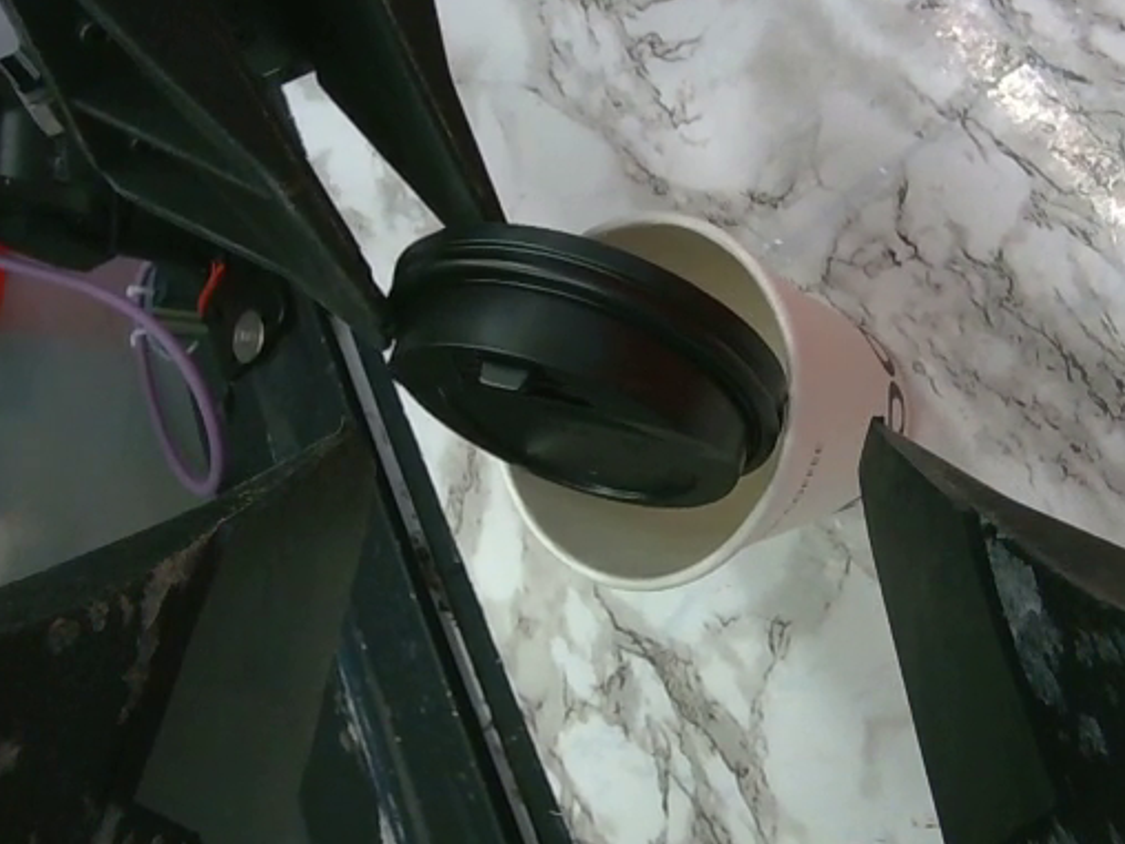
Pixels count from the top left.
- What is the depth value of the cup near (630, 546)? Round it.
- Around 22 cm.
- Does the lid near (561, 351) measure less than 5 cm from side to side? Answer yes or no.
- No.
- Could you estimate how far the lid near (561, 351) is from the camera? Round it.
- Around 16 cm.
